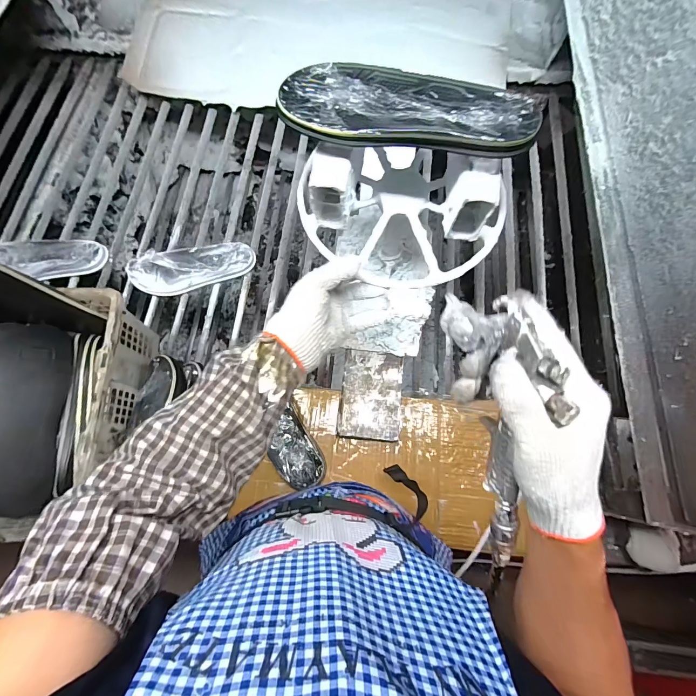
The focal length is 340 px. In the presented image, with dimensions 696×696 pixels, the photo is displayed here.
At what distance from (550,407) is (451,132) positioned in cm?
28.3

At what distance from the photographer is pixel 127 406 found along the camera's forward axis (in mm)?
567

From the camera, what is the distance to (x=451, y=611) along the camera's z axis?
0.884ft

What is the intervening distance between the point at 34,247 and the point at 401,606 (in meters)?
1.029

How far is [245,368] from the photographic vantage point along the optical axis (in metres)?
0.343

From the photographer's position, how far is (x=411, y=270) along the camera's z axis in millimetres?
641

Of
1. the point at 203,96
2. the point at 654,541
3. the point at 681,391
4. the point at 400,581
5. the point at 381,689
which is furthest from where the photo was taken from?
the point at 203,96

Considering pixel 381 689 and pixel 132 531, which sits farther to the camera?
pixel 132 531

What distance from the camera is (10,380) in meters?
0.502

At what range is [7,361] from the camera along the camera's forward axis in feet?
1.659

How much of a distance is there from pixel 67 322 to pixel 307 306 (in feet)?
1.722

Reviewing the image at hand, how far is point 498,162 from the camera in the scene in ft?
1.230

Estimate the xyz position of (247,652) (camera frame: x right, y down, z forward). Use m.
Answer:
(-0.057, 0.174, 0.196)

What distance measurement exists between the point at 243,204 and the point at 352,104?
0.989 m

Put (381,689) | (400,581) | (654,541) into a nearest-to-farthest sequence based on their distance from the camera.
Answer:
1. (381,689)
2. (400,581)
3. (654,541)

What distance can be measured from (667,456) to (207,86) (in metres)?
1.244

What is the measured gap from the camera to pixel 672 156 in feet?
1.636

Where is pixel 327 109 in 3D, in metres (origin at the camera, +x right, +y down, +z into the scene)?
(-0.021, -0.249, 0.360)

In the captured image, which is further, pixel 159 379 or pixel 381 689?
pixel 159 379

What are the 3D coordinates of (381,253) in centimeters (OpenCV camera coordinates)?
(6.0, -16.7, 60.9)

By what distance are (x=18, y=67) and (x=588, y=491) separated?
1542 mm

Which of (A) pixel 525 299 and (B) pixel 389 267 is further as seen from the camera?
(B) pixel 389 267

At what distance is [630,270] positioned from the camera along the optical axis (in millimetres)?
557
